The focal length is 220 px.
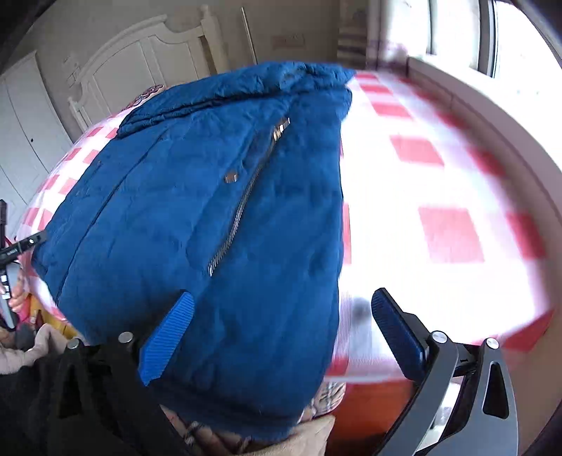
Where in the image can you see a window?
(492, 31)

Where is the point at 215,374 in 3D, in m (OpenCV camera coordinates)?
(-0.034, 0.073, 0.090)

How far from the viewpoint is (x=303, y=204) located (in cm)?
14.6

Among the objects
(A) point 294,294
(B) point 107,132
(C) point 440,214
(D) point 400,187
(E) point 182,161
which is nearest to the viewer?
(A) point 294,294

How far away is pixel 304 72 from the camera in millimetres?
308

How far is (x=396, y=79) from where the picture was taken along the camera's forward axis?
0.376 metres

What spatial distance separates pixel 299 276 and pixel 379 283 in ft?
0.167

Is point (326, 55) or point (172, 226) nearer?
point (172, 226)

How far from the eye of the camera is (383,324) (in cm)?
9.2

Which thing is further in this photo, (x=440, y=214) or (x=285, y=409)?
(x=440, y=214)

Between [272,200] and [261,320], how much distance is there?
8.3 centimetres

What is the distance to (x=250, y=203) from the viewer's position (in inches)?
6.20

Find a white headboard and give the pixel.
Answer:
(147,59)

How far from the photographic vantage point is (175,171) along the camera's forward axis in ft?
0.650

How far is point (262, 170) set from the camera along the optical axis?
17.8cm

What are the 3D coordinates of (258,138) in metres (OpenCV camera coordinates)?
(-0.024, -0.098, 0.214)

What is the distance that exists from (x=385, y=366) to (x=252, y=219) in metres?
0.125

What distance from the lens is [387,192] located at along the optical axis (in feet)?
0.536

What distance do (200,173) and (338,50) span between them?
0.940m
